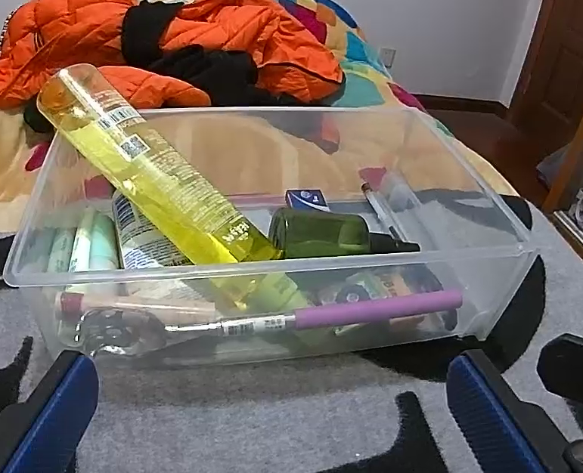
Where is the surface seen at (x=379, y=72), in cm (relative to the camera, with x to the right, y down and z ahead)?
(20.9, -38.7, 103.6)

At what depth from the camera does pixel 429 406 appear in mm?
230

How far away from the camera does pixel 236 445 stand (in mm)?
201

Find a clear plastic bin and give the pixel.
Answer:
(493, 232)

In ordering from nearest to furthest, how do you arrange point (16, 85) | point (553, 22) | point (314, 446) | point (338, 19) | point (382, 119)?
point (314, 446), point (382, 119), point (16, 85), point (338, 19), point (553, 22)

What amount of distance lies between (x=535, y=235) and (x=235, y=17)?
24.52 inches

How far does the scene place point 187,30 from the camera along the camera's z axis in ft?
2.308

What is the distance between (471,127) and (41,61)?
2.139 m

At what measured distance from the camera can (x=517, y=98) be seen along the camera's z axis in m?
2.320

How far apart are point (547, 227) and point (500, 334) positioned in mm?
157

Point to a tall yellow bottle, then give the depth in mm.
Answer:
(153, 179), 237 mm

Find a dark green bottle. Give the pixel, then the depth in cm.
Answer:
[327,233], 25.7 cm

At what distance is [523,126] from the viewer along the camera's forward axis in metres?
2.300

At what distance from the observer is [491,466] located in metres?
0.082

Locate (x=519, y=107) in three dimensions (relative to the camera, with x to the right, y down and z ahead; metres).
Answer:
(1.280, -0.713, 2.312)

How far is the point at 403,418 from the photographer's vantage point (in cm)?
22.2

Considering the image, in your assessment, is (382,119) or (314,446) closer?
(314,446)

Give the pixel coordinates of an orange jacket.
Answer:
[198, 35]

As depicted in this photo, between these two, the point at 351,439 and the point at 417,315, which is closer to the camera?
the point at 351,439

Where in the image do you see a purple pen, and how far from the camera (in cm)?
(379, 307), 22.9 cm

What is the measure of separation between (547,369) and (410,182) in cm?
24.0

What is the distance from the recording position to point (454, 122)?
227.9cm

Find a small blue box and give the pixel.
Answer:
(309,199)
